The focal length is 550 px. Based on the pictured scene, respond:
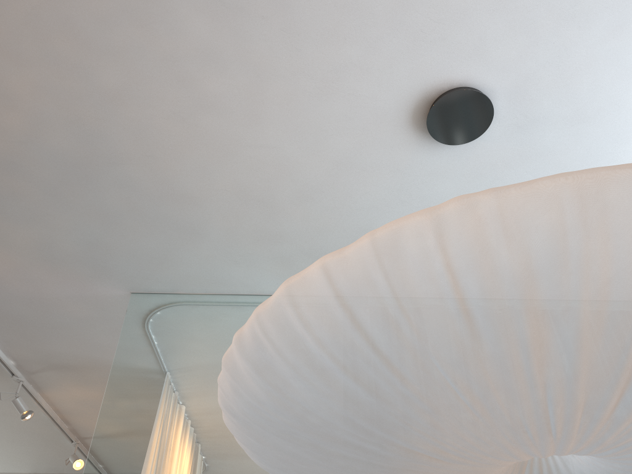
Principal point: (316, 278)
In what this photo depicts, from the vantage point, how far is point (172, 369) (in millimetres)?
2620

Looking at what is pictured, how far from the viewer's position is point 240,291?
9.43ft

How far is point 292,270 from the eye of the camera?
2.74 metres

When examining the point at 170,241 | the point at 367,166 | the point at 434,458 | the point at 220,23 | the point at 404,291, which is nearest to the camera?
the point at 404,291

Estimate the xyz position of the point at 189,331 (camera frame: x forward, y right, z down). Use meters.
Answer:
(2.75, -0.64, 0.27)

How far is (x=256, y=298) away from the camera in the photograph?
2887mm

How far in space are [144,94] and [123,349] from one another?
1291 mm

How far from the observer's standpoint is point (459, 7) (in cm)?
170

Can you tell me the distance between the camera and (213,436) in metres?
2.42

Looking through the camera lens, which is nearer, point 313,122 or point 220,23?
point 220,23

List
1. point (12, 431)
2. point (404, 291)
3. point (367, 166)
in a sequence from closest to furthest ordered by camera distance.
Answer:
point (404, 291)
point (367, 166)
point (12, 431)

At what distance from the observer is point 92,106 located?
1.99 metres

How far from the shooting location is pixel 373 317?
0.83 m

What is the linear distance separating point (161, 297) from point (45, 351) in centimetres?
106

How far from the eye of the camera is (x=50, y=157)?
7.15 ft

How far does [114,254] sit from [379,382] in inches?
81.9

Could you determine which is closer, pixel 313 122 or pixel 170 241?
pixel 313 122

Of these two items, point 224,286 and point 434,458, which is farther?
point 224,286

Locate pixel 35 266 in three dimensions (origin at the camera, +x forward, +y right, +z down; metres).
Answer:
(2.73, -1.40, -0.06)

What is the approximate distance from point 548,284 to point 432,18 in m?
1.29

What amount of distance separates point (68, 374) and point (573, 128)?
3284mm

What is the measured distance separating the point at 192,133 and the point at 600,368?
66.9 inches

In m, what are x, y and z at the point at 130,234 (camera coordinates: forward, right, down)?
(2.53, -0.86, -0.20)
